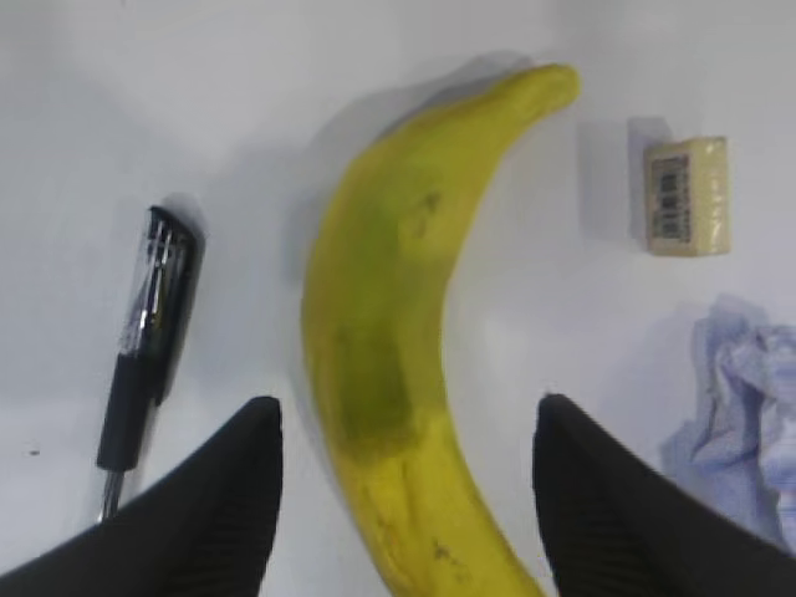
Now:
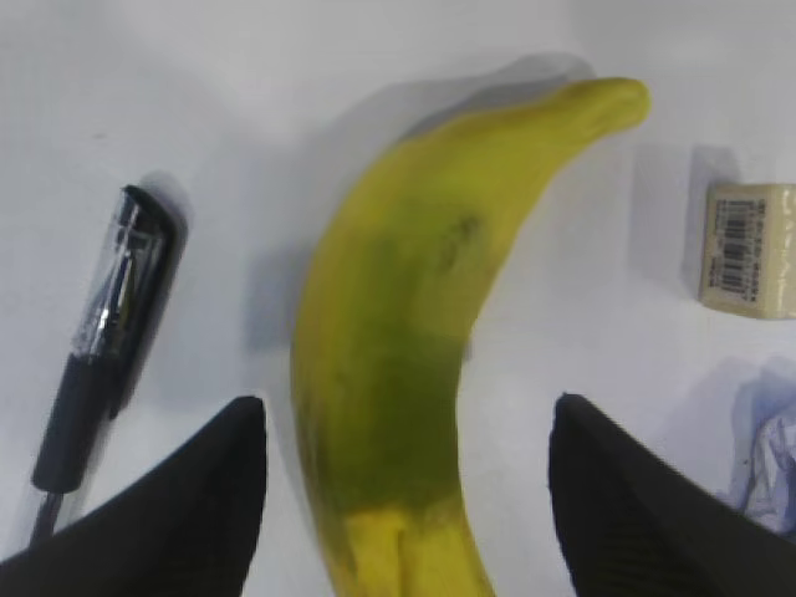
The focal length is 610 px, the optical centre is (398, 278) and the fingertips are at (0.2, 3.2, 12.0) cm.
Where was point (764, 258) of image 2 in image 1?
[692, 203]
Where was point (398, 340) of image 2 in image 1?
[386, 301]
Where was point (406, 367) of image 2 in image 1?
[395, 324]
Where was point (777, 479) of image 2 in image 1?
[733, 401]
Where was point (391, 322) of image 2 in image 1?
[378, 288]
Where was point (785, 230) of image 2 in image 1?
[710, 177]
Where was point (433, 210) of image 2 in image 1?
[403, 192]
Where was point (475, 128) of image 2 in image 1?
[432, 122]
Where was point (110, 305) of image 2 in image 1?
[147, 308]
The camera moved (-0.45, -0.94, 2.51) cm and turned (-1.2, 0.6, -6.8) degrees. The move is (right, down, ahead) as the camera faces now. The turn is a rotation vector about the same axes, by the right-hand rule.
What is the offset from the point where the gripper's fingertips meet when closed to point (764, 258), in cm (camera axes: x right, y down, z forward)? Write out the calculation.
Match in image 1: (692, 203)
Lens distortion: small
With the camera's turn undone = (692, 203) rotated by (1.2, -0.6, 6.8) degrees = (692, 225)
Parallax in x = 692 − 764 = -72 px
Pixels from centre = 692 − 398 = 294 px
Depth = (focal length × move right − pixels from centre × move ahead) ÷ parallax = (610 × (-0.45) − 294 × 2.51) ÷ (-72) = (-274.5 − 737.94) ÷ (-72) = -1012.44 ÷ (-72) = 14.1 cm
Right of the camera = (x − centre x) × depth ÷ focal length = (764 − 398) × 14.1 ÷ 610 = 8.5 cm
Down from the camera = (y − centre y) × depth ÷ focal length = (258 − 278) × 14.1 ÷ 610 = -0.5 cm
From the fingertips = (right, down, depth) − fingertips = (8.5, -0.5, 14.1) − (0.2, 3.2, 12.0) = (8.3, -3.7, 2.1) cm
Between the fingers? no
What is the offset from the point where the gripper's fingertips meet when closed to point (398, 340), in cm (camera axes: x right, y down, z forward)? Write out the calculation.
Match in image 1: (386, 301)
Lens distortion: small
With the camera's turn undone = (386, 301) rotated by (1.2, -0.6, 6.8) degrees = (378, 286)
Parallax in y = 286 − 340 = -54 px
Pixels from centre = 286 − 278 = 8 px
Depth = (focal length × move down − pixels from centre × move ahead) ÷ parallax = (610 × (-0.94) − 8 × 2.51) ÷ (-54) = (-573.4 − 20.08) ÷ (-54) = -593.48 ÷ (-54) = 11.0 cm
Right of the camera = (x − centre x) × depth ÷ focal length = (398 − 398) × 11.0 ÷ 610 = 0.0 cm
Down from the camera = (y − centre y) × depth ÷ focal length = (340 − 278) × 11.0 ÷ 610 = 1.1 cm
From the fingertips = (right, down, depth) − fingertips = (0.0, 1.1, 11.0) − (0.2, 3.2, 12.0) = (-0.2, -2.1, -1.0) cm
Between the fingers? no
